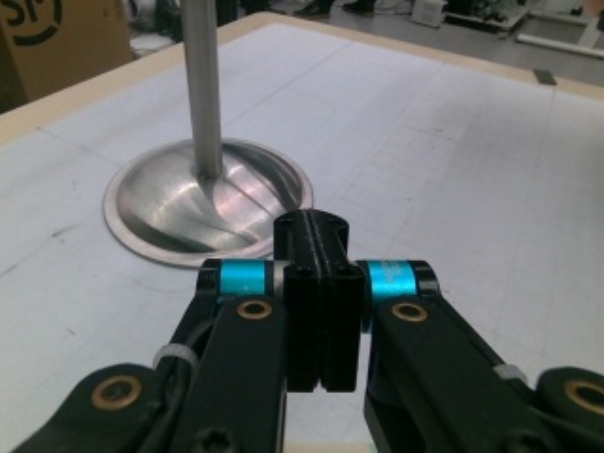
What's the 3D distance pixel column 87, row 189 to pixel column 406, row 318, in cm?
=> 28.3
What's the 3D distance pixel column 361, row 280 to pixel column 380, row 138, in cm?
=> 32.4
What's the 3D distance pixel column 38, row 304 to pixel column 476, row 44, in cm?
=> 314.5
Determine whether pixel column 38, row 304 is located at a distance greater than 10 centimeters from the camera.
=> yep
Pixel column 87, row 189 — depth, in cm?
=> 28.8
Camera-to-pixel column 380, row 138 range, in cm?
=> 38.2
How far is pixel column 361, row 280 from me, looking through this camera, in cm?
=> 7.7
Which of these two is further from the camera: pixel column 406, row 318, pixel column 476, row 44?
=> pixel column 476, row 44
